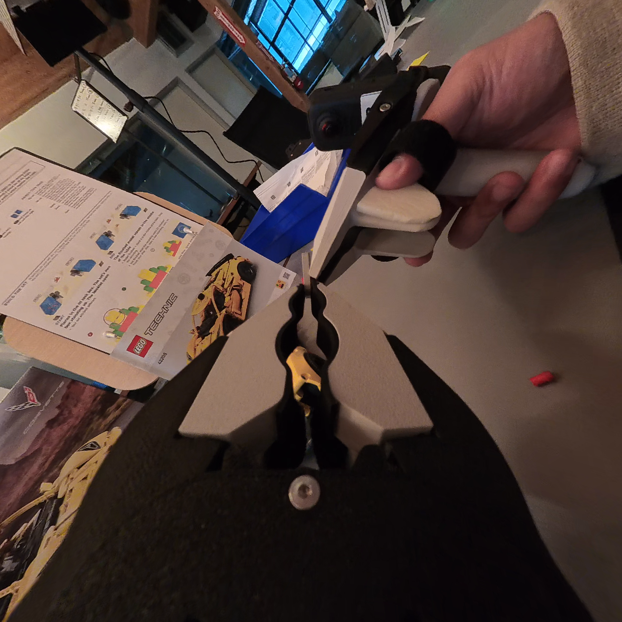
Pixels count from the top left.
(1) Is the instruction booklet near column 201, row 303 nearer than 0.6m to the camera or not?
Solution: yes
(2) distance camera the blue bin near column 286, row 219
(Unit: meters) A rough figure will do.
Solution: 0.51
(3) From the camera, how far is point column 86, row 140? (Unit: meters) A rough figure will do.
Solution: 3.32
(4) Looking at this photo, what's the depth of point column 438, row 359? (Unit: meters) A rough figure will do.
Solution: 0.20
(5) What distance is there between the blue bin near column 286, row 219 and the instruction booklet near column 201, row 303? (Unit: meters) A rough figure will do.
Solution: 0.23
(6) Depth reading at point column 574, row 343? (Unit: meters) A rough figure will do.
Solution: 0.14
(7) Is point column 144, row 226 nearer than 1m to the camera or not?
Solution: yes
